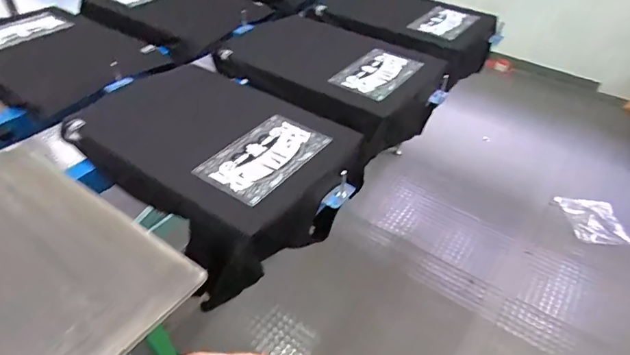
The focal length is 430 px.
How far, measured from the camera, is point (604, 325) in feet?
5.280

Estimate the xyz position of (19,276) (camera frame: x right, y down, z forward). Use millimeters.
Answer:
(-476, 159, 690)

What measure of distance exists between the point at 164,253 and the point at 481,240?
4.761ft

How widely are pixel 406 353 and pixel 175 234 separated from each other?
130.0cm

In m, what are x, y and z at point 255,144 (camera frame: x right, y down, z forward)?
(-0.134, -0.073, 0.957)

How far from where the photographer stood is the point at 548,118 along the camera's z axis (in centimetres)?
220.3

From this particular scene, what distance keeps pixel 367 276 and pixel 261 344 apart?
0.573 m

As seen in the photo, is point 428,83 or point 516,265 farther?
point 516,265

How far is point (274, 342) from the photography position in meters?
1.470

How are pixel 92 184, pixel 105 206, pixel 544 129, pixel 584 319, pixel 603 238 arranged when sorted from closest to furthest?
1. pixel 105 206
2. pixel 92 184
3. pixel 584 319
4. pixel 603 238
5. pixel 544 129

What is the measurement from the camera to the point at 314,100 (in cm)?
119.6

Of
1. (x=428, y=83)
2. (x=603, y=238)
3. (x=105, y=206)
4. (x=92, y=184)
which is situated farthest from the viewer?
(x=603, y=238)

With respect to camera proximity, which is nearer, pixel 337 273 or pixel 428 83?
pixel 428 83

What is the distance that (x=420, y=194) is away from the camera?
199.3cm

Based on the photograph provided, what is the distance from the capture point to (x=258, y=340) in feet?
4.683

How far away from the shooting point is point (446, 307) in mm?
1667

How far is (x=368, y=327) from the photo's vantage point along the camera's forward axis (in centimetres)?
190.5

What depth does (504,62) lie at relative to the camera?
238.8 cm

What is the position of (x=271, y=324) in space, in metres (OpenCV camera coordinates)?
(-0.151, 0.509, 1.485)

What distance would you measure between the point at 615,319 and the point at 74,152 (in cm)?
189.2

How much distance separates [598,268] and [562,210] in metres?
0.460

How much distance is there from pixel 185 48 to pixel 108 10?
0.922 feet

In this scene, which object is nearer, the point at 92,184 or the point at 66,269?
the point at 66,269
